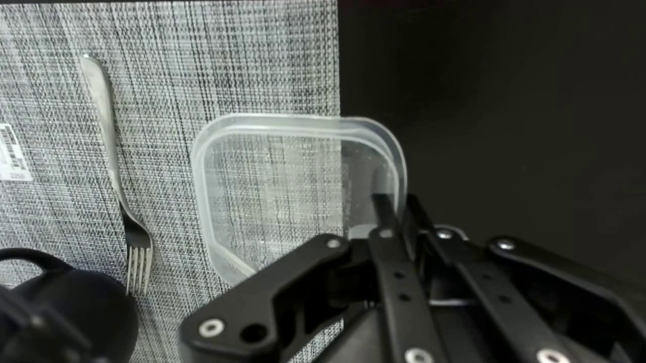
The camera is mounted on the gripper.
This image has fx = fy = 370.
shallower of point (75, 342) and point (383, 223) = Point (383, 223).
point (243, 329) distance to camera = 8.5 centimetres.
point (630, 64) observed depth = 18.1 centimetres.
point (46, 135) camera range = 26.1 centimetres.
